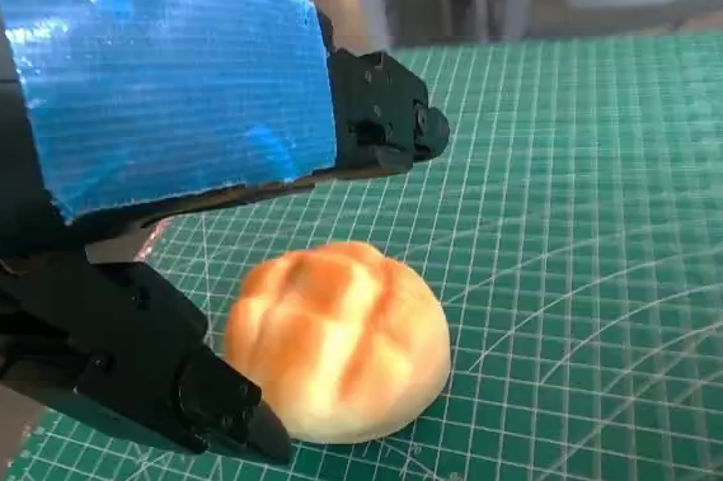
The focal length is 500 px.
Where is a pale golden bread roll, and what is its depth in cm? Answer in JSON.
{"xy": [338, 329], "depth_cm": 14.9}
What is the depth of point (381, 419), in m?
0.147
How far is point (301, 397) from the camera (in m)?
0.143
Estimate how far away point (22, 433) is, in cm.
20.7
